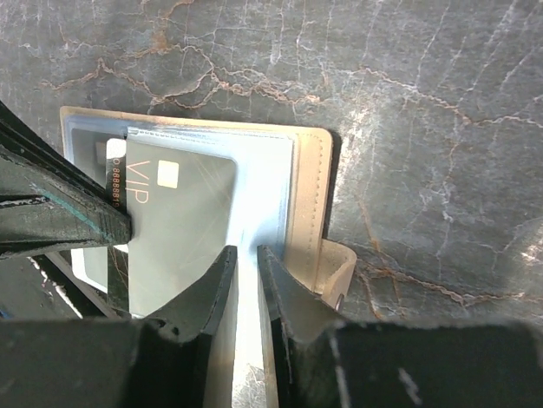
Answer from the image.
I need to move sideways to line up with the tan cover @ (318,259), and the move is 2.7 centimeters to the right.
